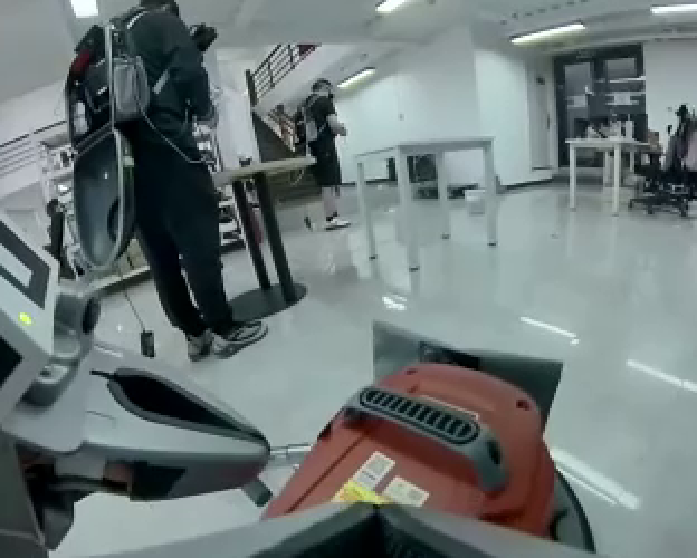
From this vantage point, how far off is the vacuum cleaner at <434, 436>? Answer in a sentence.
Seen from the camera, the vacuum cleaner at <434, 436> lies at a depth of 0.21 m.
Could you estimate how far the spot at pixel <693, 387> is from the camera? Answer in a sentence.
The spot at pixel <693, 387> appears at a camera distance of 0.66 m.
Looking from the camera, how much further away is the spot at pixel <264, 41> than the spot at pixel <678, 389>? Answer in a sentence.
In this image, the spot at pixel <264, 41> is behind the spot at pixel <678, 389> by roughly 3.34 m.
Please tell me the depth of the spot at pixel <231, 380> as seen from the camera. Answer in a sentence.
The depth of the spot at pixel <231, 380> is 1.23 m.
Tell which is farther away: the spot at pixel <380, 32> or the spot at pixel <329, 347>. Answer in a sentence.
As for the spot at pixel <380, 32> and the spot at pixel <329, 347>, the farther away is the spot at pixel <380, 32>.
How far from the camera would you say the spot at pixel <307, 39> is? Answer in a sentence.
Measured from the camera, the spot at pixel <307, 39> is 4.20 m away.
